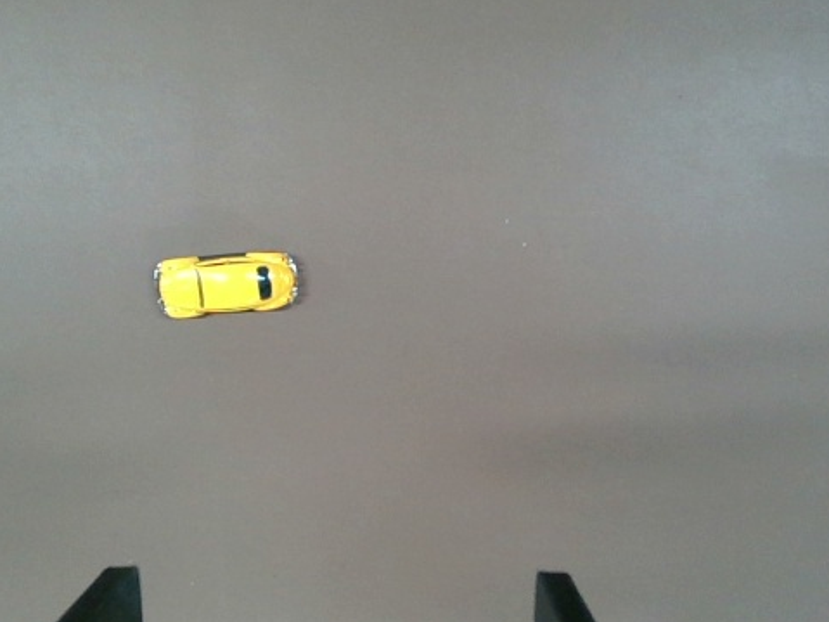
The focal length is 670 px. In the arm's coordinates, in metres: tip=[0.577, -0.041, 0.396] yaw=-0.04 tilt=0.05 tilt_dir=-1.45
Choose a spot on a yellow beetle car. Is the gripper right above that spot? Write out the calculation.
Yellow beetle car: pixel (198, 286)
Spot straight below the gripper: (366, 337)
Error right in the image ≈ -0.128 m
Error up in the image ≈ 0.046 m
Image right, in the arm's axes = (cos(yaw), sin(yaw)) = (cos(-0.04), sin(-0.04)) = (0.999, -0.040)
Image up, in the arm's axes = (-sin(yaw), cos(yaw)) = (0.040, 0.999)
Move = error right × image right + error up × image up = -0.128 × (0.999, -0.040) + 0.046 × (0.040, 0.999) = (-0.126, 0.051) m
Goal = tip + move = (0.577, -0.041) + (-0.126, 0.051) = (0.451, 0.010) m
Distance to move = √((-0.126)² + 0.051²) = 0.136 m
Lined up (within 0.02 m)? 0.136 ≥ 0.02, so no
